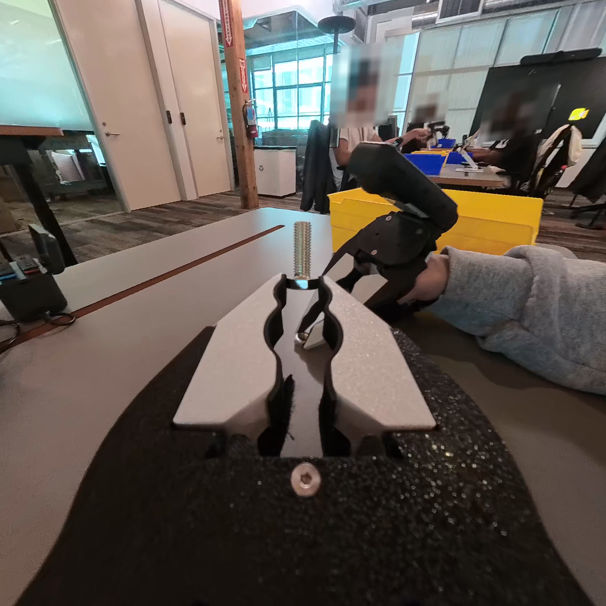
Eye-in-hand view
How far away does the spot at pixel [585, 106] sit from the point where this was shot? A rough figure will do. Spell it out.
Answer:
Twelve feet.
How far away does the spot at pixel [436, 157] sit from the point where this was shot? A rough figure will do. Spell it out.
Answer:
Five feet.
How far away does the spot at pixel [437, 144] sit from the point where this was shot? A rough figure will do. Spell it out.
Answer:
Nine feet.
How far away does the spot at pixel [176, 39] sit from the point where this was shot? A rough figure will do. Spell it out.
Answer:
Eleven feet.
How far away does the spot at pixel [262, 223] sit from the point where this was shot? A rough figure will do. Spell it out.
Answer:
Two feet.
